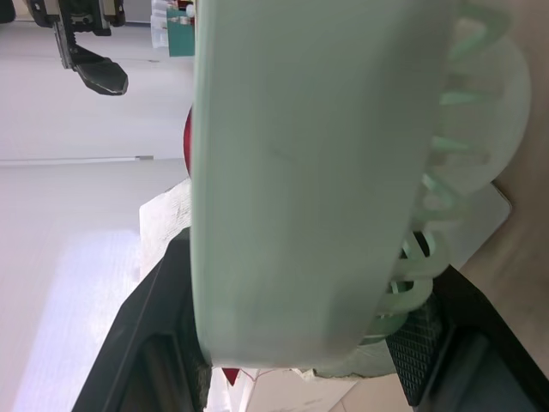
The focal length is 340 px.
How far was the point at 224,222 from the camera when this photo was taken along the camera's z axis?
0.181 ft

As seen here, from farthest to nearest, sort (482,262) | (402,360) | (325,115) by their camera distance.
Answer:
(482,262), (402,360), (325,115)

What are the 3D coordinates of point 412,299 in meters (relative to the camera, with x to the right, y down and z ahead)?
(0.026, 0.018, 0.064)

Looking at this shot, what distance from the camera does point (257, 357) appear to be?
6.5cm

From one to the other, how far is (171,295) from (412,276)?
46 millimetres

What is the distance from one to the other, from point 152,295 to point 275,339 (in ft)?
0.082

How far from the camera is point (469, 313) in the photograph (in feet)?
0.206

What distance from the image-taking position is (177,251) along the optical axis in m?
0.074

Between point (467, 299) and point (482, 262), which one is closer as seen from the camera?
point (467, 299)

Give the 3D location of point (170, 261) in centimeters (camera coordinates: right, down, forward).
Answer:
(-2.2, 1.2, 7.2)

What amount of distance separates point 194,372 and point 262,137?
4.7 centimetres

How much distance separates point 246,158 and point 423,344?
50 mm

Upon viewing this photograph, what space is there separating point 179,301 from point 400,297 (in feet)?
0.136

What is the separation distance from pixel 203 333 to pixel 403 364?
0.046 metres

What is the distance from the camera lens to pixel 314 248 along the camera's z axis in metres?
0.056

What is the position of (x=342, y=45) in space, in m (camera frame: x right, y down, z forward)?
(0.010, -0.024, 0.050)

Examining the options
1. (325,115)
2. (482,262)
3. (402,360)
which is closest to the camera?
(325,115)

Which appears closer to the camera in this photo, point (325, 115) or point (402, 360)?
point (325, 115)

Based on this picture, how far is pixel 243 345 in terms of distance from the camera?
0.062 metres

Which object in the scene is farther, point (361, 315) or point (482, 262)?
point (482, 262)

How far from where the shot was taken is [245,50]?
5.0 centimetres

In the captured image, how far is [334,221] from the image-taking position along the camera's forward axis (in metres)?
0.055

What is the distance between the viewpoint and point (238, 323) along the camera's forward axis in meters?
0.060
